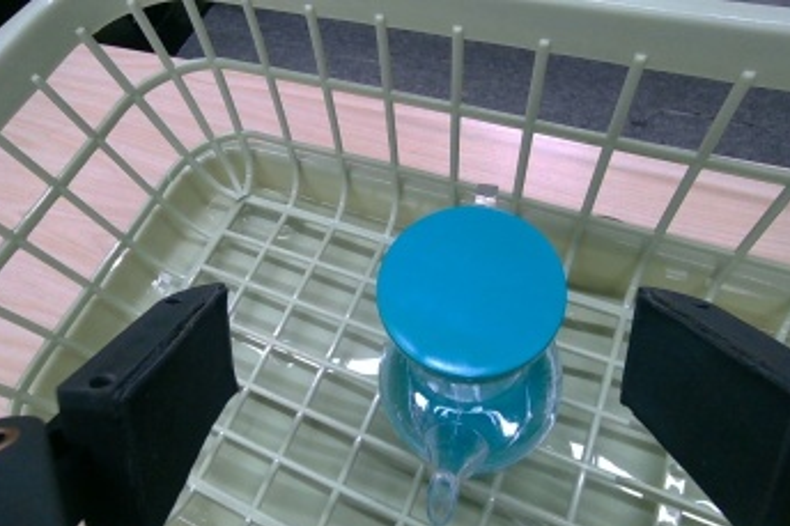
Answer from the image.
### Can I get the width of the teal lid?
approximately 42 millimeters

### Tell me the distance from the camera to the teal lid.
approximately 108 millimeters

